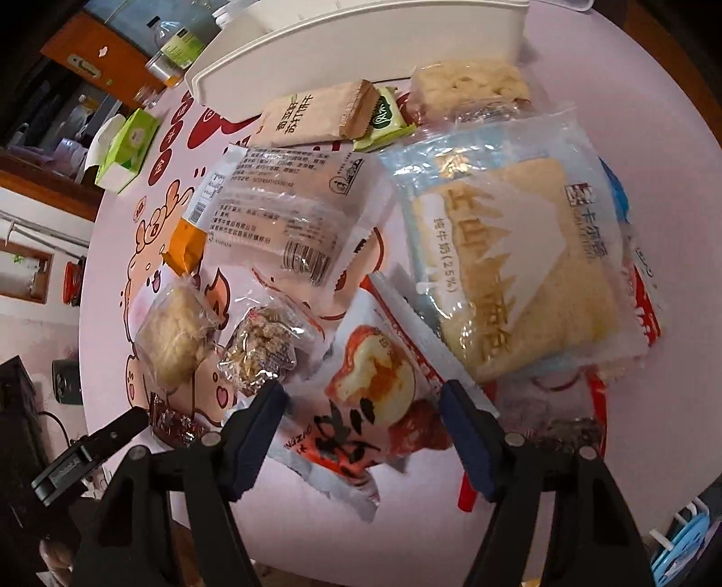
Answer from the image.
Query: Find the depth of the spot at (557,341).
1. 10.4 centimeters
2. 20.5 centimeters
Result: 1
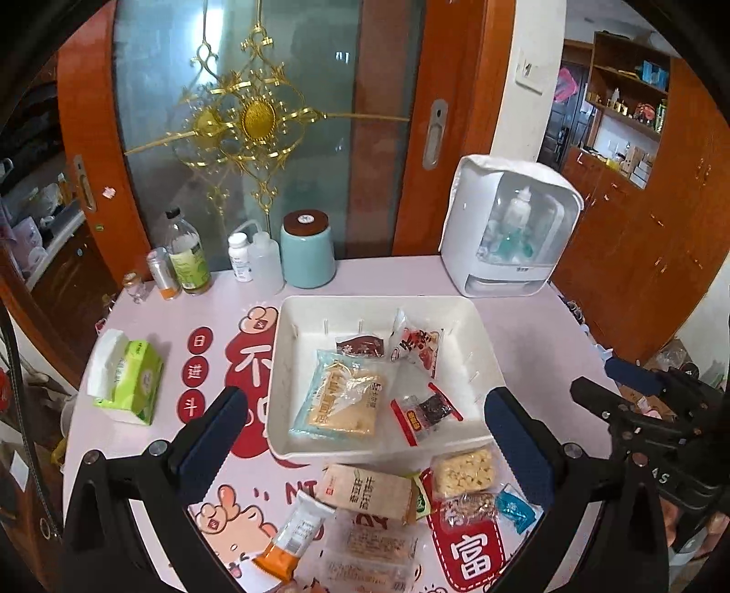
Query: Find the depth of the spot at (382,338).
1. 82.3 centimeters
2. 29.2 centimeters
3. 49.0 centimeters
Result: 3
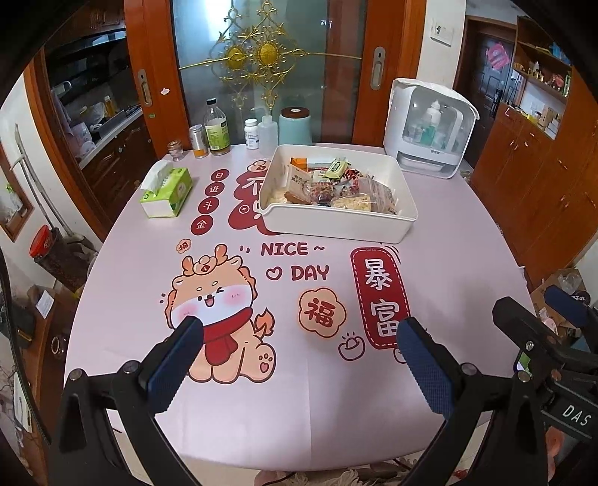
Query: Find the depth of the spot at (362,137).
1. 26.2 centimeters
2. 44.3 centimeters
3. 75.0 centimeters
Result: 3
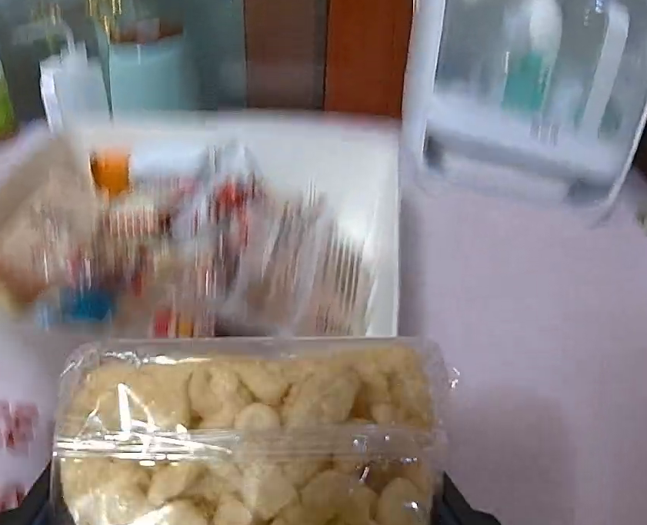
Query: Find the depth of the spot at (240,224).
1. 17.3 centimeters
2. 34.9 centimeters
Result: 2
